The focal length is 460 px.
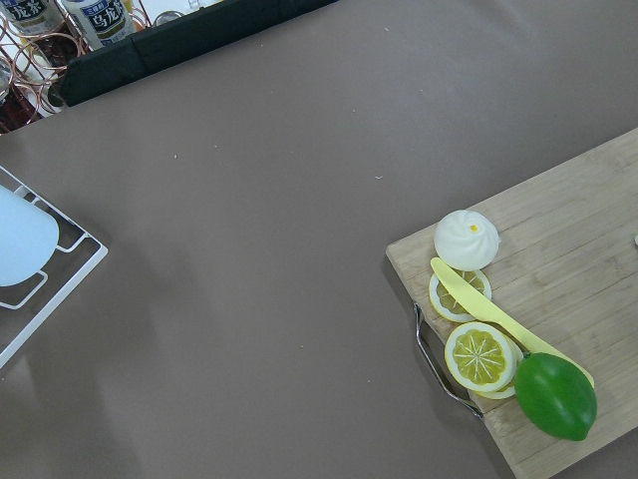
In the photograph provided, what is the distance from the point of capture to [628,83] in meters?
0.543

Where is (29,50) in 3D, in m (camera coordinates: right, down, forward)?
(-0.400, -0.264, 0.636)

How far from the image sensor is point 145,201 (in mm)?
511

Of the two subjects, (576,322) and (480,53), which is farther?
(480,53)

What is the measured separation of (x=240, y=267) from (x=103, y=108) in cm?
27.7

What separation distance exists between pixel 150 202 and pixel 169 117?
4.47 inches

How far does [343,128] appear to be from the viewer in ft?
1.762

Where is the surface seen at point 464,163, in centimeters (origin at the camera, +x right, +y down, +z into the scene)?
(15.9, -8.7, 51.2)

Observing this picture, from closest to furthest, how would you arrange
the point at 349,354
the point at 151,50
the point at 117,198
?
the point at 349,354, the point at 117,198, the point at 151,50

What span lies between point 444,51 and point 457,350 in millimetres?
374

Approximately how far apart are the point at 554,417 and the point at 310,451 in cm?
20.1

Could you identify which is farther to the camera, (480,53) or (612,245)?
(480,53)

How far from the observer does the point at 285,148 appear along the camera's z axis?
1.739 ft

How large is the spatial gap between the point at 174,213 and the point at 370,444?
12.05 inches

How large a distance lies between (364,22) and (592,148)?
0.315 meters

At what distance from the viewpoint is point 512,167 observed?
1.663ft

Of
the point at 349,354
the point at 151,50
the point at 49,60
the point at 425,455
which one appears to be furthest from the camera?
the point at 49,60

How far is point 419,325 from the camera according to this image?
0.437 m

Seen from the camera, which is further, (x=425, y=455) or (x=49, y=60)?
(x=49, y=60)

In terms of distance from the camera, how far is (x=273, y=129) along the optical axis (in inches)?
21.28

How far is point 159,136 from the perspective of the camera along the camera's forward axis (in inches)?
21.40

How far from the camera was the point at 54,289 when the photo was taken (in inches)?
18.64

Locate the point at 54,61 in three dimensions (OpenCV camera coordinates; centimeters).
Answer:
(-36.9, -25.2, 64.2)
